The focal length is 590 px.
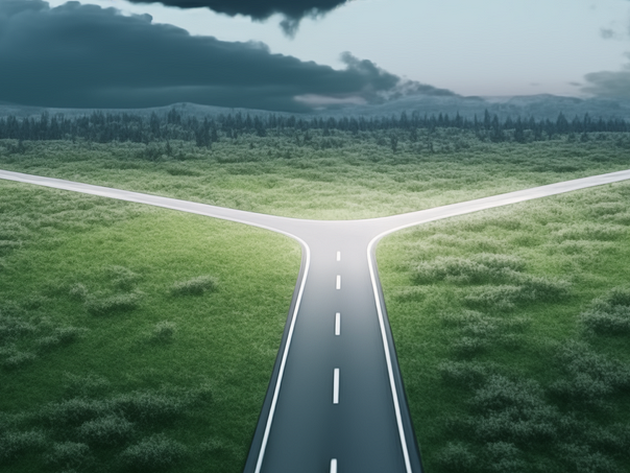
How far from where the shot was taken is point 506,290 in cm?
3464

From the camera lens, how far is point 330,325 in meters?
29.9

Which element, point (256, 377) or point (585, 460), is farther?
point (256, 377)

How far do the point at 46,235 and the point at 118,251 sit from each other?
8.11 meters

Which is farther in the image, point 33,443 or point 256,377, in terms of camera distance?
point 256,377

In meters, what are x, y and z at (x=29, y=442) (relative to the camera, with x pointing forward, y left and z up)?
(21.53, 10.30, -7.42)

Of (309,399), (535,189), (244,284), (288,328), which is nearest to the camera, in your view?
(309,399)

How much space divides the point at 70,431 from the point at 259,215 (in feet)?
115

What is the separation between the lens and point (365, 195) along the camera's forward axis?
6943 cm

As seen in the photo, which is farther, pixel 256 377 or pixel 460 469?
pixel 256 377

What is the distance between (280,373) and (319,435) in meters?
5.12

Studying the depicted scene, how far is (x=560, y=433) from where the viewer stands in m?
21.4

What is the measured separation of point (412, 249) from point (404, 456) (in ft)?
79.2

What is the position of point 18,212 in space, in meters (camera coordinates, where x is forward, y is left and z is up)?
(56.17, 28.00, 2.26)

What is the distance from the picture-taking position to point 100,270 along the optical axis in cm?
3938

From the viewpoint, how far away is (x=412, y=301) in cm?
3392

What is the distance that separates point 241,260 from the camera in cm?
4078

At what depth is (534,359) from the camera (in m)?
26.9

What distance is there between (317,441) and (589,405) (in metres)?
10.9

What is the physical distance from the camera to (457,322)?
3099 centimetres

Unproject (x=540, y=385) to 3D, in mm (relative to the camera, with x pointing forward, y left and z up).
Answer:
(24564, -9397, -6209)

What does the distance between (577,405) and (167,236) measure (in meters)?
33.5

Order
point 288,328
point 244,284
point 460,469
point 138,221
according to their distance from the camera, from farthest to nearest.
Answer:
point 138,221 → point 244,284 → point 288,328 → point 460,469
